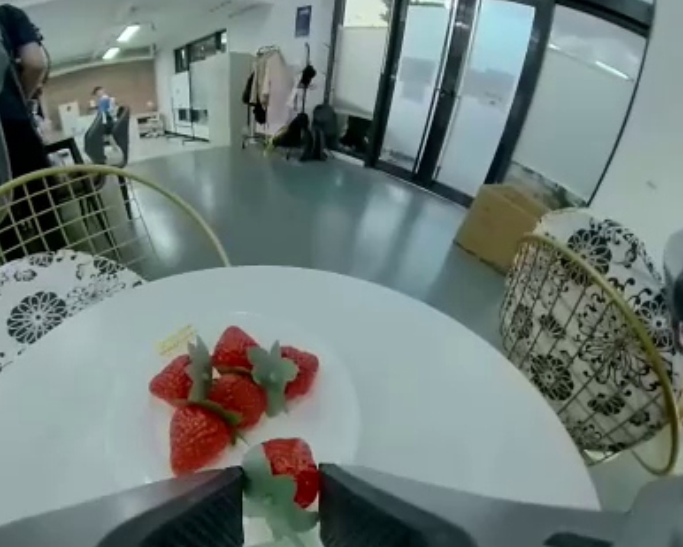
Question: Who is nearer to the camera, the point at 179,107 or the plate seen at 342,420?
Answer: plate seen at 342,420

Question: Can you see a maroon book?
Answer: no

